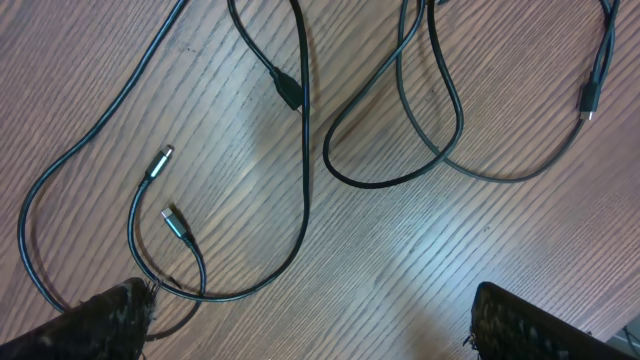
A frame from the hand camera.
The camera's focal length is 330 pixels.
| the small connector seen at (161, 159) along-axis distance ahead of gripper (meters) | 0.18 |
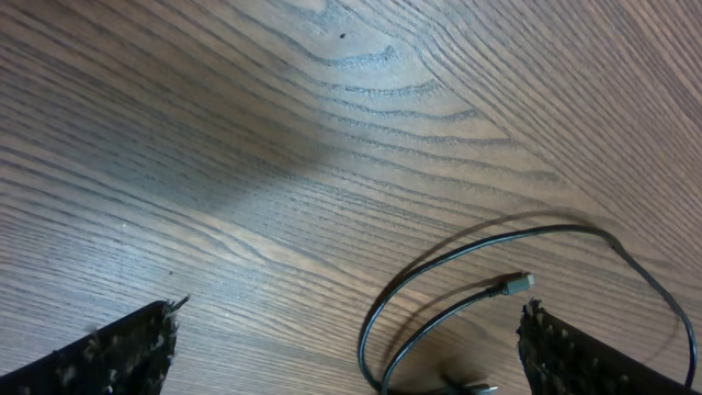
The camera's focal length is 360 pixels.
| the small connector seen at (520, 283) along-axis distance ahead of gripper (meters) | 0.15 |
